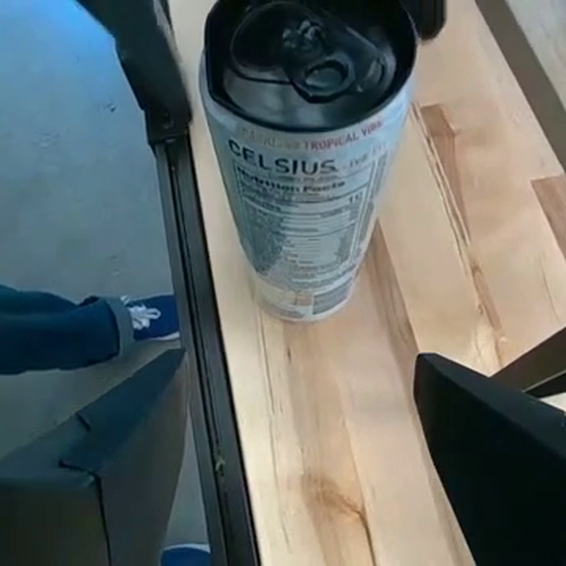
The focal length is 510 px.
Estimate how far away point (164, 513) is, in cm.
8.6
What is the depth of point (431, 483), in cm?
23.4
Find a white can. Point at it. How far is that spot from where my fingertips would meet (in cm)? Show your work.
Where the fingertips would meet: at (316, 370), depth ≈ 10.9 cm
White can: at (305, 159), depth ≈ 13.0 cm
Forward = object depth − fingertip depth = 13.0 − 10.9 = 2.1 cm
Right of the fingertips ≈ -0.1 cm
Down from the fingertips ≈ -5.0 cm
Total distance = √(forward² + right² + down²) = √(2.1² + (-0.1)² + (-5.0)²) = 5.4 cm
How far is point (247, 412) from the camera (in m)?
0.252
